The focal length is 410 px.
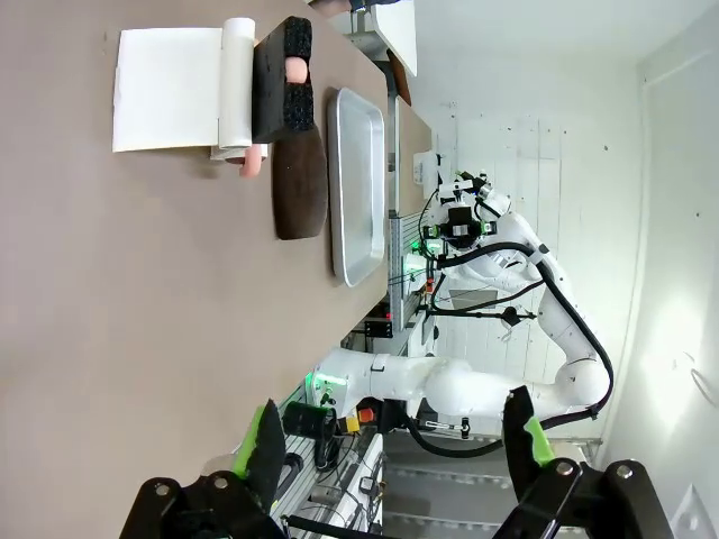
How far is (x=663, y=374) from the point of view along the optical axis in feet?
7.898

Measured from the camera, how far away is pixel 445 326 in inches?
147.33

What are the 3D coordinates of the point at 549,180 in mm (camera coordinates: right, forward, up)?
(1673, 3269, 841)

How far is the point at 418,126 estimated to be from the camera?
7.993 feet

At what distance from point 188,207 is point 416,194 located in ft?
6.859

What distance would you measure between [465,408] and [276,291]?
536mm

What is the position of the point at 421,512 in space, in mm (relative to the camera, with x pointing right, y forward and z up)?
(525, 3048, -2019)

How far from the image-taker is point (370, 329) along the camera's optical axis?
7.211 feet

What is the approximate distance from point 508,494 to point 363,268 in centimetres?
330.8

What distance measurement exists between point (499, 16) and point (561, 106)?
984 mm

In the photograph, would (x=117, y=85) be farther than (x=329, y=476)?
No

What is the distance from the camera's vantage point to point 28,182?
19.5cm

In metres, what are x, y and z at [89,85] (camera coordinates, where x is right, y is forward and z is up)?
(-0.198, 0.228, 0.138)

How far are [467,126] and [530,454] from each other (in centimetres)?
375.3

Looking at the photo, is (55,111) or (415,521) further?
(415,521)

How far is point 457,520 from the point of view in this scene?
291.4 cm

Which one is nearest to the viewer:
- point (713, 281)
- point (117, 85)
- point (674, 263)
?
point (117, 85)

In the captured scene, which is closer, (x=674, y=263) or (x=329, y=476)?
(x=329, y=476)

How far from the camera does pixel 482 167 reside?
136.92 inches

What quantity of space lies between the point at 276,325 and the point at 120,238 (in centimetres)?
28.6

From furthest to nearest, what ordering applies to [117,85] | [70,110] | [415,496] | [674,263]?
1. [415,496]
2. [674,263]
3. [117,85]
4. [70,110]

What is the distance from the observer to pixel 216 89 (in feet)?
0.926

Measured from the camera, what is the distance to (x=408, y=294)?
220.5 centimetres
